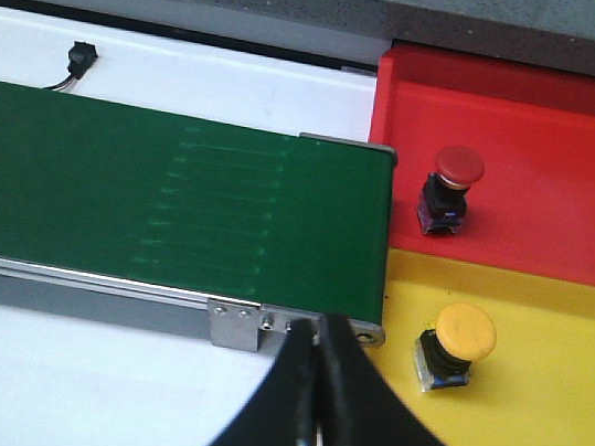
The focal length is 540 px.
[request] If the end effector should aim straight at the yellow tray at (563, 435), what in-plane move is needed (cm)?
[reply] right 16.5 cm, then down 20.6 cm
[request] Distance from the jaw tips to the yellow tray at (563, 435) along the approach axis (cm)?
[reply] 20.2 cm
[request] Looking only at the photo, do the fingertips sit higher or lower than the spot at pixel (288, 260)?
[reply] lower
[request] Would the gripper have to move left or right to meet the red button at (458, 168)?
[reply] right
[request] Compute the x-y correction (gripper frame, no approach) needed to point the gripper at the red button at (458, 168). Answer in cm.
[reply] right 10.2 cm, then down 4.3 cm
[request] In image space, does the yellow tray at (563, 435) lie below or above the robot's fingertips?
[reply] below
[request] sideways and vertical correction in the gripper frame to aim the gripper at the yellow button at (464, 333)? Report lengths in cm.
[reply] right 8.6 cm, then down 11.7 cm
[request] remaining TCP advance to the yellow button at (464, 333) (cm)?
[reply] 19.0 cm
